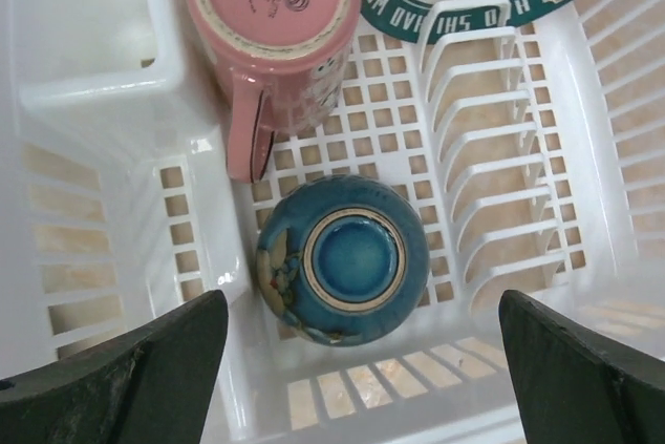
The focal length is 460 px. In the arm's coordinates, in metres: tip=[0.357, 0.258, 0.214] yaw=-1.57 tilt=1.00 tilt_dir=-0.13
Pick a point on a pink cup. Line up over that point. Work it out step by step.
Pink cup: at (272, 34)
Where the gripper would land: (325, 295)
Error right in the image ≈ -0.034 m
Error up in the image ≈ 0.127 m
Image right, in the arm's axes = (cos(yaw), sin(yaw)) = (cos(-1.57), sin(-1.57)) = (0.001, -1.000)
Image up, in the arm's axes = (-sin(yaw), cos(yaw)) = (1.000, 0.001)
Move = error right · image right + error up · image up = -0.034 · (0.001, -1.000) + 0.127 · (1.000, 0.001) = (0.127, 0.034) m
Target = tip + move = (0.357, 0.258) + (0.127, 0.034) = (0.484, 0.292) m
Distance to move = √(0.127² + 0.034²) = 0.131 m
Lined up before the move (within 0.02 m)? 0.131 ≥ 0.02, so no
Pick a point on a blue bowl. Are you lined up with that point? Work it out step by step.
Blue bowl: at (346, 259)
Where the gripper would land: (325, 295)
Error right in the image ≈ 0.012 m
Error up in the image ≈ 0.021 m
Image right, in the arm's axes = (cos(yaw), sin(yaw)) = (cos(-1.57), sin(-1.57)) = (0.001, -1.000)
Image up, in the arm's axes = (-sin(yaw), cos(yaw)) = (1.000, 0.001)
Move = error right · image right + error up · image up = 0.012 · (0.001, -1.000) + 0.021 · (1.000, 0.001) = (0.021, -0.012) m
Target = tip + move = (0.357, 0.258) + (0.021, -0.012) = (0.378, 0.246) m
Distance to move = √(0.021² + (-0.012)²) = 0.024 m
Lined up (within 0.02 m)? 0.024 ≥ 0.02, so no
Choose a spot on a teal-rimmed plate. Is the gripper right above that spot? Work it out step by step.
Teal-rimmed plate: at (476, 14)
Where the gripper would land: (325, 295)
Error right in the image ≈ 0.111 m
Error up in the image ≈ 0.208 m
Image right, in the arm's axes = (cos(yaw), sin(yaw)) = (cos(-1.57), sin(-1.57)) = (0.001, -1.000)
Image up, in the arm's axes = (-sin(yaw), cos(yaw)) = (1.000, 0.001)
Move = error right · image right + error up · image up = 0.111 · (0.001, -1.000) + 0.208 · (1.000, 0.001) = (0.208, -0.111) m
Target = tip + move = (0.357, 0.258) + (0.208, -0.111) = (0.565, 0.147) m
Distance to move = √(0.208² + (-0.111)²) = 0.236 m
Lined up (within 0.02 m)? 0.236 ≥ 0.02, so no
